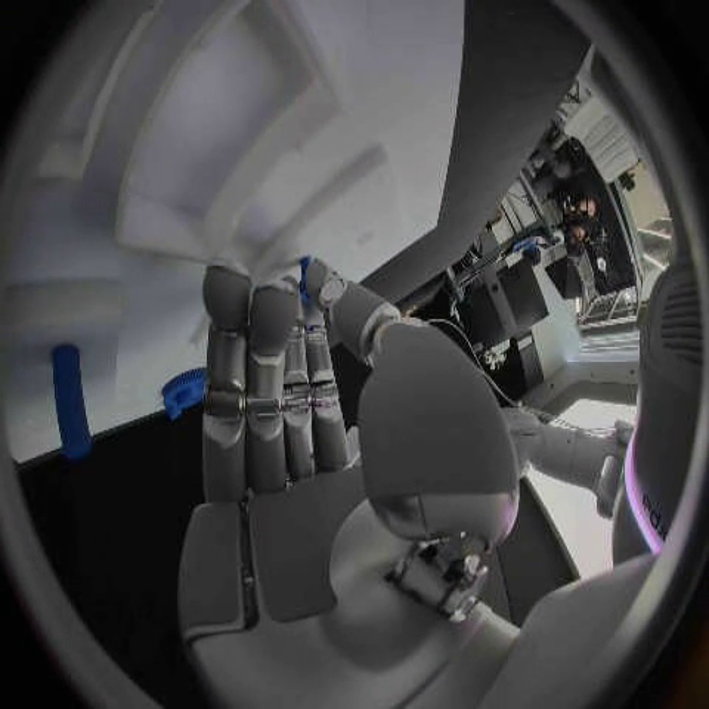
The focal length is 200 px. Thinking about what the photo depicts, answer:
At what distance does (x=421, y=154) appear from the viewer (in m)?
0.097

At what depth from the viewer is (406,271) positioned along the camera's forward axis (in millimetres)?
352

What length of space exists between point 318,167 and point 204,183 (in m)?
0.051

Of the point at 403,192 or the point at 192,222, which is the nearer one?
the point at 192,222

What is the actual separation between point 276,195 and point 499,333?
1.193m

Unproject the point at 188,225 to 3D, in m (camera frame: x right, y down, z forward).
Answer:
(-0.068, -0.043, 0.061)

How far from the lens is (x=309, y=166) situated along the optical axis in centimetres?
7.4

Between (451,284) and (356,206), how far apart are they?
41.39 inches

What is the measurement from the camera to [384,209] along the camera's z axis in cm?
13.5

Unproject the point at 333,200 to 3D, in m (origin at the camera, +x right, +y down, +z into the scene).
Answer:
(-0.009, -0.070, 0.100)

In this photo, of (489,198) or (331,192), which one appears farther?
(489,198)

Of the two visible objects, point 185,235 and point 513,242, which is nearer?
point 185,235

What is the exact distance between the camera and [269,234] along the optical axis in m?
0.098

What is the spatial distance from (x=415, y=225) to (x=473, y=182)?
0.255ft

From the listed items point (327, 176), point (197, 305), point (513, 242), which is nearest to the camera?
point (327, 176)

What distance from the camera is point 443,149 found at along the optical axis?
0.325 feet

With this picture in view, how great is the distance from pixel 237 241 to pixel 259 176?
33 millimetres

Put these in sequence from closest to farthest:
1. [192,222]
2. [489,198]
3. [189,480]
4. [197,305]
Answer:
[192,222], [197,305], [489,198], [189,480]

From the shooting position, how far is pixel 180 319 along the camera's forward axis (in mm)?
106

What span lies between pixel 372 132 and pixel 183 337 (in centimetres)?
16.7

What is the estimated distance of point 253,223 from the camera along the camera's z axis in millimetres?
85

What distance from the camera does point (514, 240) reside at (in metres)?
0.741

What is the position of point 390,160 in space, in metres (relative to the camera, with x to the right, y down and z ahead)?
(0.024, -0.089, 0.093)
